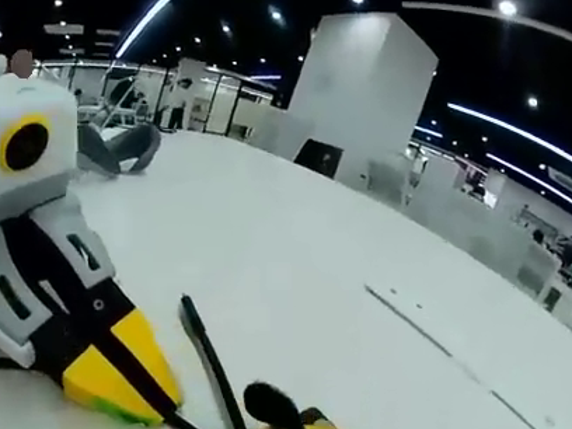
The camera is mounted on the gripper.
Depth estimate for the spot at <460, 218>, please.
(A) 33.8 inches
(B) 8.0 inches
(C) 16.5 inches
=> A
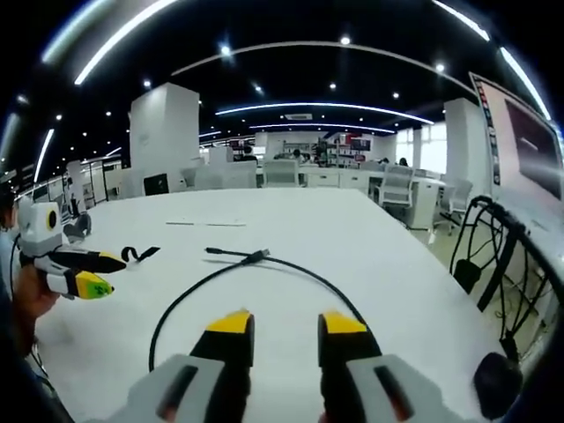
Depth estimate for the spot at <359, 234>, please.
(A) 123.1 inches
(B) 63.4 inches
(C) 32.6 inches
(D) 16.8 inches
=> D
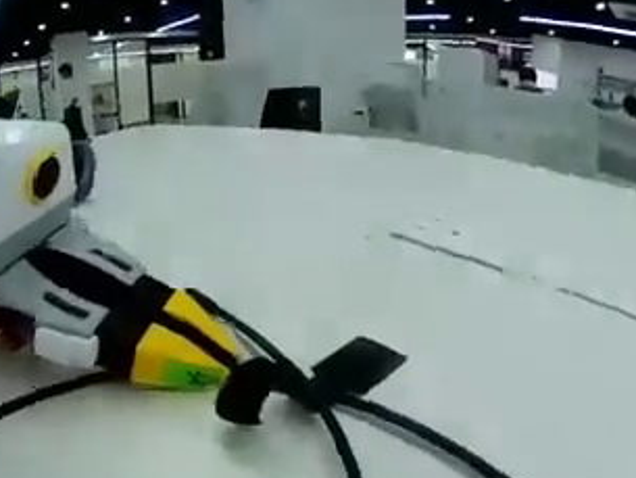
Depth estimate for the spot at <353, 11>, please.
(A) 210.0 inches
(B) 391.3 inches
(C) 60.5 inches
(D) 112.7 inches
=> D
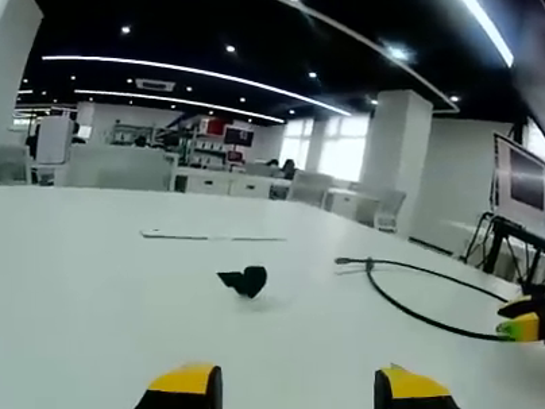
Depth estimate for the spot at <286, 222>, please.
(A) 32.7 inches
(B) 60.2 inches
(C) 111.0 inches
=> A
